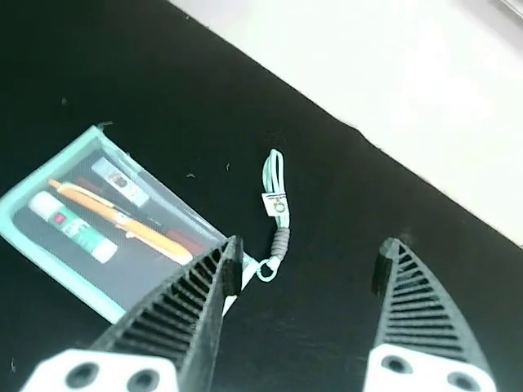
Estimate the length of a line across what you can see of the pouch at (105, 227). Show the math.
Real size ≈ 13.3 cm
Opposite edges: (58, 282), (151, 175)
Apparent size = √((151 - 58)² + (282 - 175)²) = 142 px
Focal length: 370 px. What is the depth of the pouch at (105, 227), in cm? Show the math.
Distance from the camera = focal length × real size / apparent size = 370 × 13.3 / 142 = 34.7 cm
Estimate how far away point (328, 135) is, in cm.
51.8
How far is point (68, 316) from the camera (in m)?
0.32
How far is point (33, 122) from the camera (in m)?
0.37
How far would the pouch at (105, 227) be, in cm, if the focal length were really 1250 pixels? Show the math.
Distance from the camera = focal length × real size / apparent size = 1250 × 13.3 / 142 = 117.1 cm
